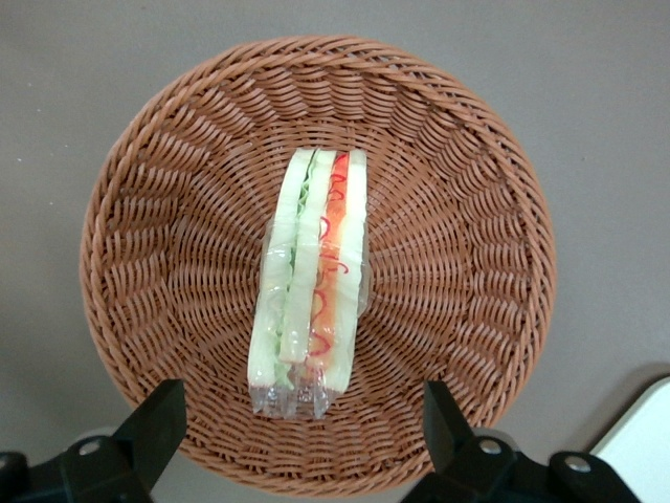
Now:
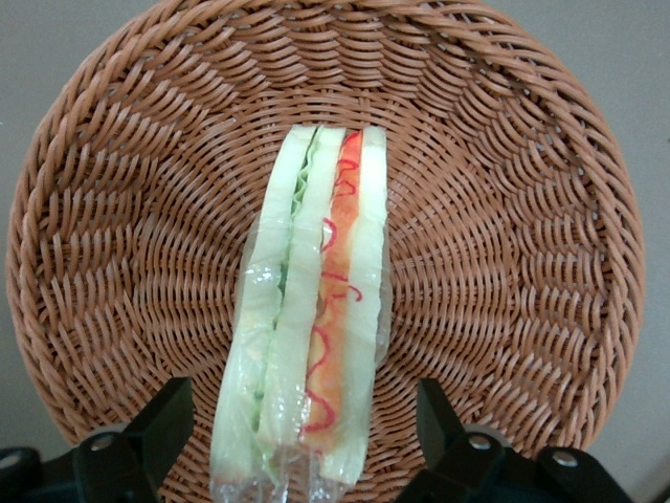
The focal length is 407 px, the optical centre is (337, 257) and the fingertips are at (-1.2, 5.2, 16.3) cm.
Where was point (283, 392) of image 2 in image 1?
[296, 329]
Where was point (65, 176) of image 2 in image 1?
[126, 187]
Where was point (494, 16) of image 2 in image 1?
[441, 74]
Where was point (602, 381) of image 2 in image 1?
[529, 340]
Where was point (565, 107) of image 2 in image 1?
[493, 138]
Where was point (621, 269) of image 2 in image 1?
[537, 254]
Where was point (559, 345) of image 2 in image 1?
[500, 314]
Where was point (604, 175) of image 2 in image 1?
[523, 186]
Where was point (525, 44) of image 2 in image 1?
[463, 94]
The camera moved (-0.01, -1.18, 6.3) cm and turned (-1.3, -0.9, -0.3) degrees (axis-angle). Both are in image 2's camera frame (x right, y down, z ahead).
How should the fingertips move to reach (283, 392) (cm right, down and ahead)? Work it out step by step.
Same point in image 1: (296, 329)
Lens distortion: small
Corrected for the turn = (296, 329) rotated by (1.3, 0.9, 0.3) degrees = (302, 319)
Parallax in y = 319 − 392 = -73 px
Pixels from centre = 319 − 257 = 62 px
Depth = (focal length × move down − pixels from centre × move ahead) / parallax = (407 × (-1.18) − 62 × 6.3) / (-73) = (-480.26 − 390.6) / (-73) = -870.86 / (-73) = 11.9 cm
Right of the camera = (x − centre x) × depth / focal length = (283 − 337) × 11.9 / 407 = -1.6 cm
Down from the camera = (y − centre y) × depth / focal length = (392 − 257) × 11.9 / 407 = 3.9 cm
Offset = (right, down, depth) − fingertips = (-1.6, 3.9, 11.9) − (-1.2, 5.2, 16.3) = (-0.4, -1.3, -4.4) cm
Between the fingers? no
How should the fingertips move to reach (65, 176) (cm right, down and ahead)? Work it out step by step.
Same point in image 1: (126, 187)
Lens distortion: small
Corrected for the turn = (126, 187) rotated by (1.3, 0.9, 0.3) degrees = (134, 177)
Parallax in x = 134 − 65 = 69 px
Pixels from centre = 134 − 337 = -203 px
Depth = (focal length × move right − pixels from centre × move ahead) / parallax = (407 × (-0.01) − (-203) × 6.3) / 69 = (-4.07 − (-1278.9)) / 69 = 1274.83 / 69 = 18.5 cm
Right of the camera ≈ -12.5 cm
Down from the camera ≈ -3.7 cm
Offset = (right, down, depth) − fingertips = (-12.5, -3.7, 18.5) − (-1.2, 5.2, 16.3) = (-11.3, -8.9, 2.2) cm
Between the fingers? no
